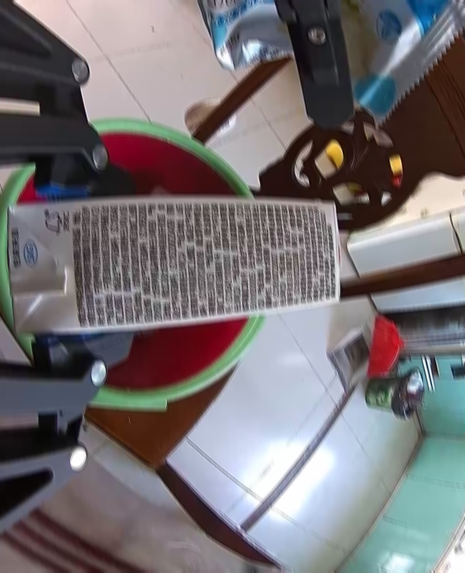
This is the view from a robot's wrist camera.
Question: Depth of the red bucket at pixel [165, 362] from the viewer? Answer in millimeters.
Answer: 267 millimetres

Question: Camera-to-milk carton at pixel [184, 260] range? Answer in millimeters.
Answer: 83 millimetres

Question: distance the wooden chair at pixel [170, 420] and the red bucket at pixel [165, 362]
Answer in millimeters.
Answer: 234 millimetres

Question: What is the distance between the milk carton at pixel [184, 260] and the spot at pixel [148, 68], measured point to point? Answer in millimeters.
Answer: 1301 millimetres

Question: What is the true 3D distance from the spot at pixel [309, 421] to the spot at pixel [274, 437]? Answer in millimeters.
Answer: 205 millimetres

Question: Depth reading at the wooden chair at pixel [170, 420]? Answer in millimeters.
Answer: 442 millimetres

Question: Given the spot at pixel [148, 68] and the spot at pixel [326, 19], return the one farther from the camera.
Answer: the spot at pixel [148, 68]

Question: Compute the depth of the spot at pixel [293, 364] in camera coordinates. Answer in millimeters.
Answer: 1199 millimetres

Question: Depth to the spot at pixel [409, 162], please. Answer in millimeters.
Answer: 294 millimetres

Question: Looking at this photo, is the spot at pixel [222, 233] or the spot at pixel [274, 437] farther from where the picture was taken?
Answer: the spot at pixel [274, 437]

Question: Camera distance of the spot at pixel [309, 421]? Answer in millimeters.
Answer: 1221 millimetres

